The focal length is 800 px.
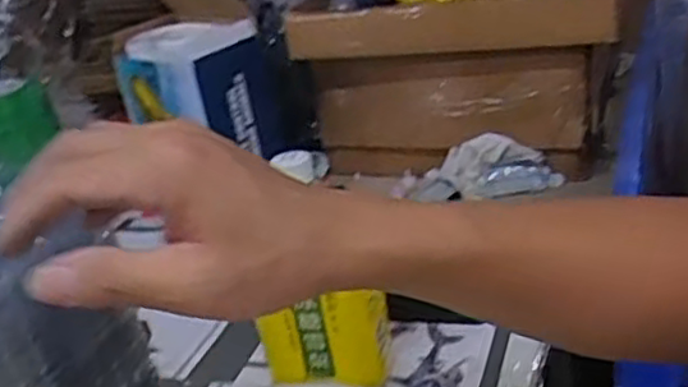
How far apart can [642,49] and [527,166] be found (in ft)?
0.990

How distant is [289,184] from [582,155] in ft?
2.205

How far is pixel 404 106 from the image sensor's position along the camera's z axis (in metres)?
1.018

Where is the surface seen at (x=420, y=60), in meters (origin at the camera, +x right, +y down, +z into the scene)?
(0.089, -0.152, 0.948)

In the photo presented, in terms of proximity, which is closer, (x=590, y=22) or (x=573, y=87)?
(x=590, y=22)

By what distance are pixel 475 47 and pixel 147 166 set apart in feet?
2.126

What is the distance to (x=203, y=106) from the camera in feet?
3.003

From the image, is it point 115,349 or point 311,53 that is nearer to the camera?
point 115,349

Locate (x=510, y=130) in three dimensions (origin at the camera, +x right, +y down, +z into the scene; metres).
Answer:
(0.202, -0.074, 0.975)

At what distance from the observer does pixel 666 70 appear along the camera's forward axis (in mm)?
1141

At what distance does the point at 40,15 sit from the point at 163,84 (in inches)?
7.56

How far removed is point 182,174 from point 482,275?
0.483 feet

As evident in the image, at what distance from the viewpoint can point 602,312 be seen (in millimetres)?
392

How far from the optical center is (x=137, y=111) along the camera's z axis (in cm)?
101.6

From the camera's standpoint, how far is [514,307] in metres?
0.393

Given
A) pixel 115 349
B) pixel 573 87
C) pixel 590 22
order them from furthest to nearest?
pixel 573 87 > pixel 590 22 > pixel 115 349

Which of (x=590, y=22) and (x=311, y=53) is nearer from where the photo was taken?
(x=590, y=22)

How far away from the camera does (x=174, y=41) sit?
969mm

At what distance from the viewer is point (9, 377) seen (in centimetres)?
39.2

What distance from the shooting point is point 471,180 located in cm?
96.1

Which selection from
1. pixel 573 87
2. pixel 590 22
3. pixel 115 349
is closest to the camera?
pixel 115 349

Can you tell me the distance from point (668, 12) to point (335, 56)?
1.525 feet

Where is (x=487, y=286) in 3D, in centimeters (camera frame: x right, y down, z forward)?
(7.0, 4.5, 38.2)
